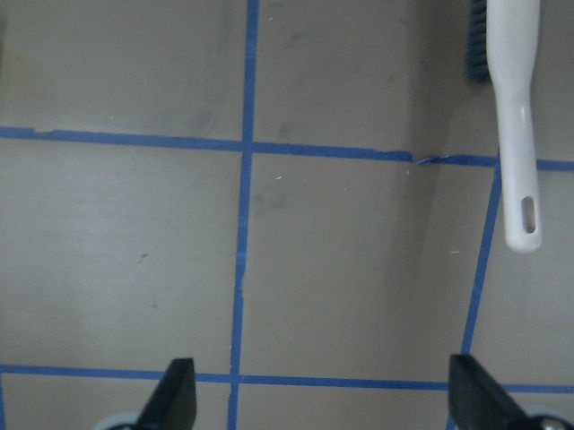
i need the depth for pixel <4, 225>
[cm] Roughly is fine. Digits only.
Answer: 37
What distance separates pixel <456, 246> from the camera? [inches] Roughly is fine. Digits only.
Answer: 15
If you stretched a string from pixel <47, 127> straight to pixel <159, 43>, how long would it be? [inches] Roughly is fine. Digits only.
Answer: 5
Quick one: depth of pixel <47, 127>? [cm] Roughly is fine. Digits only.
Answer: 35
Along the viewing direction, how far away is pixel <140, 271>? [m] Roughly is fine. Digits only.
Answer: 0.38
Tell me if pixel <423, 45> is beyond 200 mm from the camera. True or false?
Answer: true
